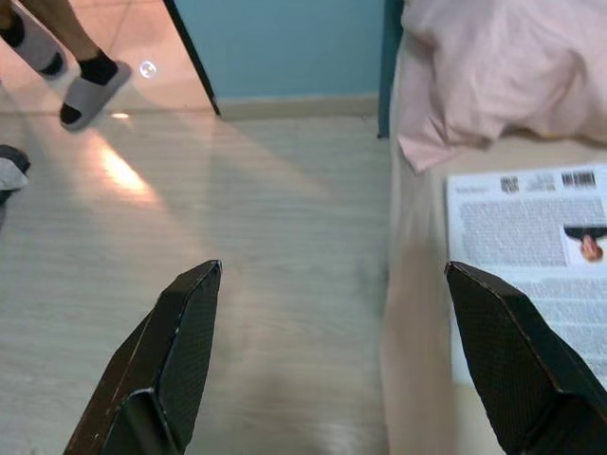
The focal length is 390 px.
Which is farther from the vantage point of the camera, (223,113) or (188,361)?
(223,113)

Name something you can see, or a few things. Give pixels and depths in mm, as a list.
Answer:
- white printed booklet [524, 254]: 307 mm

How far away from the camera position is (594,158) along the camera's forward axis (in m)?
0.340

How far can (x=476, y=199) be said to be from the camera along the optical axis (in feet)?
1.112

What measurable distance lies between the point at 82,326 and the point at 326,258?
53.8cm

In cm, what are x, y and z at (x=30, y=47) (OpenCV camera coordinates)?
(-75.7, -48.0, 106.2)

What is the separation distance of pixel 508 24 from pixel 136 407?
0.336m

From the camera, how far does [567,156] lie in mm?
345

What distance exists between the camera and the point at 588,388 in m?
0.064

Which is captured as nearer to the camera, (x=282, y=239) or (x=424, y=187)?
(x=424, y=187)

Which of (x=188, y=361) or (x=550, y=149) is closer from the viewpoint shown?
(x=188, y=361)

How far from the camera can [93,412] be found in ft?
0.205

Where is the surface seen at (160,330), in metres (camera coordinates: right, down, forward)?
(-0.028, 0.021, 0.074)

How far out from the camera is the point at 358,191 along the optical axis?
2.849ft

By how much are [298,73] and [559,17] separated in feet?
2.097

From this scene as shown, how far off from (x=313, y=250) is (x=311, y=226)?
0.058 metres

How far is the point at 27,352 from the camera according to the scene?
31.54 inches

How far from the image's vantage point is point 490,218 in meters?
0.328
